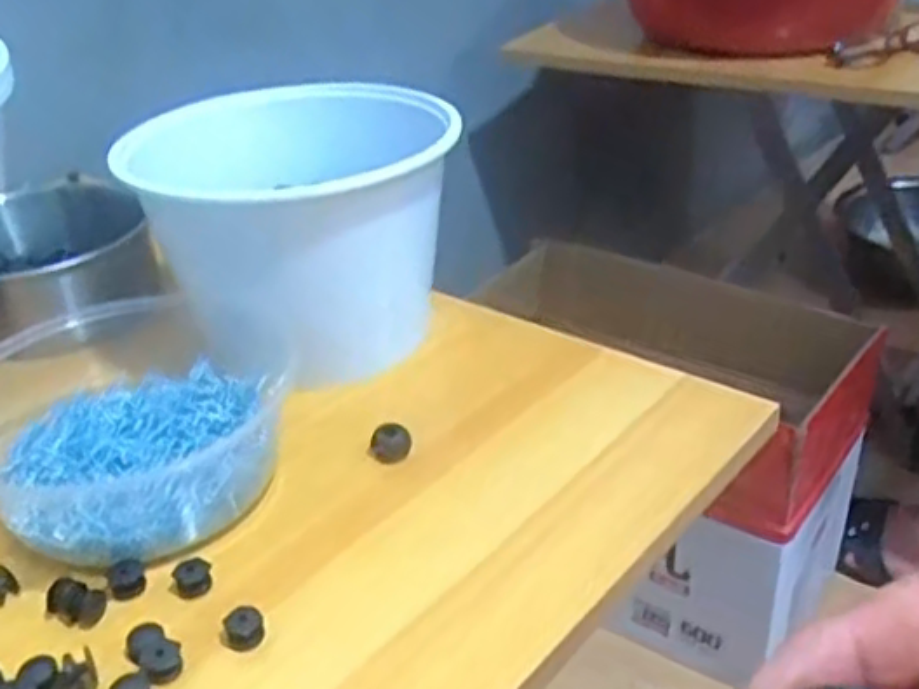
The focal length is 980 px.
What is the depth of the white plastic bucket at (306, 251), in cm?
51.8
